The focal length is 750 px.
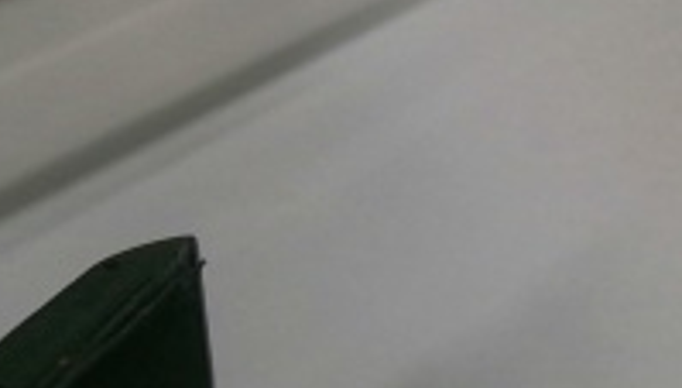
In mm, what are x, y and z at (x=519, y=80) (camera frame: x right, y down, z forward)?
(47, -30, 193)

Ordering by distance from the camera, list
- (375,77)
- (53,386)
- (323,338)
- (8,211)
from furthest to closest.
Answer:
(375,77)
(8,211)
(323,338)
(53,386)

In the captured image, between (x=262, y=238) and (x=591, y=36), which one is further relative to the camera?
(x=591, y=36)

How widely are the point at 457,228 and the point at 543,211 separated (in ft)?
0.068

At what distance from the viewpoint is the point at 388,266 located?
16.1 centimetres

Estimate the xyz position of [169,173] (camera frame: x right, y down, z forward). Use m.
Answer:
(-0.038, -0.005, 0.178)

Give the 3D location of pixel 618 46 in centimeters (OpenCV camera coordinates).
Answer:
(7.8, -4.1, 20.1)

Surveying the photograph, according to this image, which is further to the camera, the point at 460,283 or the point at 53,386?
the point at 460,283

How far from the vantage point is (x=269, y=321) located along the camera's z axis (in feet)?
0.507

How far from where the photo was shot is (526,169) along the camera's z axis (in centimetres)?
17.6

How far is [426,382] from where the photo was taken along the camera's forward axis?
5.70 inches

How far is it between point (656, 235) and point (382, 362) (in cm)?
7.0

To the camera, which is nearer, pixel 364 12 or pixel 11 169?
pixel 11 169

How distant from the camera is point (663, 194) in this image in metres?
0.170

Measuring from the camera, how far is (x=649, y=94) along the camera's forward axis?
0.189 meters

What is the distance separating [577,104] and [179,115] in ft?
0.327

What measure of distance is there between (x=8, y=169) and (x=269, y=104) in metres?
0.060

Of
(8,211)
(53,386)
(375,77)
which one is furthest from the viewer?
(375,77)

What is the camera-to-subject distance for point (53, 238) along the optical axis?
0.169 m

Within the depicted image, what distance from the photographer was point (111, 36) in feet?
0.677

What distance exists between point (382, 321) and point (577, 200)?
0.055 meters

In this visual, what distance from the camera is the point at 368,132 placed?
0.184 metres

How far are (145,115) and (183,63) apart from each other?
19mm
